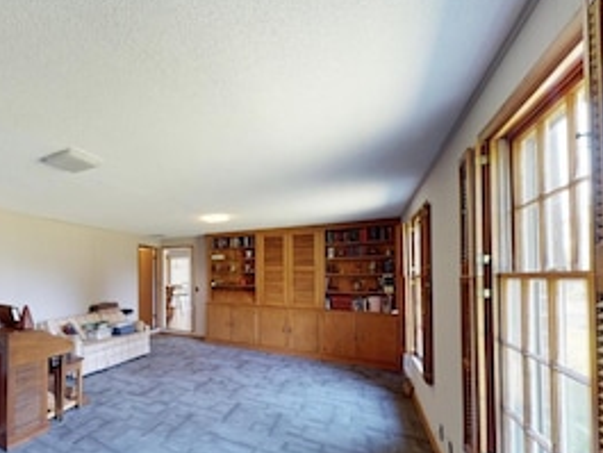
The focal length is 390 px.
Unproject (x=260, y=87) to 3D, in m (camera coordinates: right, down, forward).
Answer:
(-0.27, -0.68, 2.09)

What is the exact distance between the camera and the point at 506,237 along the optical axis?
2.41 m

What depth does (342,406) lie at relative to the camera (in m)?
4.46

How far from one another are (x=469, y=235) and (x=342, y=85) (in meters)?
1.11

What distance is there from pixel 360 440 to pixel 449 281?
150 cm

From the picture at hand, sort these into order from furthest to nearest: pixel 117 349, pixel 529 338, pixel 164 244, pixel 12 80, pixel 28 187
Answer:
pixel 164 244 > pixel 117 349 > pixel 28 187 > pixel 529 338 > pixel 12 80

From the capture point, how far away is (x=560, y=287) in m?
1.90

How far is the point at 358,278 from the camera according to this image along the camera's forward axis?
6.94 metres

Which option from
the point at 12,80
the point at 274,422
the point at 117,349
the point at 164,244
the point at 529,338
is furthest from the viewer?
the point at 164,244

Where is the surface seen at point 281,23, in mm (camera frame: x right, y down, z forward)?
(-144, -755, 1655)

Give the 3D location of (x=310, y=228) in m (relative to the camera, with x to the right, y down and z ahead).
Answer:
(-0.11, 0.07, 7.00)

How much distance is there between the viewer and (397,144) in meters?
3.34

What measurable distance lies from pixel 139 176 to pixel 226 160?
2.65 feet

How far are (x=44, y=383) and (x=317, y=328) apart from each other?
4.57 m

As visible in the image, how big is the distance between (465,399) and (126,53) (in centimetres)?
258

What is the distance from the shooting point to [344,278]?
22.8 feet

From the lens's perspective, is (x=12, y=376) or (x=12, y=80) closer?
(x=12, y=80)

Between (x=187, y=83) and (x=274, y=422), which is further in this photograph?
(x=274, y=422)

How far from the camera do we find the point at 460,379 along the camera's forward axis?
2898 mm

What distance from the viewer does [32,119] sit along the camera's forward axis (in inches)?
74.4

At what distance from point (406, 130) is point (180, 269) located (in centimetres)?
624

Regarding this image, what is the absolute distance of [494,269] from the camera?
8.07 ft

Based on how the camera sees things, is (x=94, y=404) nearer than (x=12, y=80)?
No
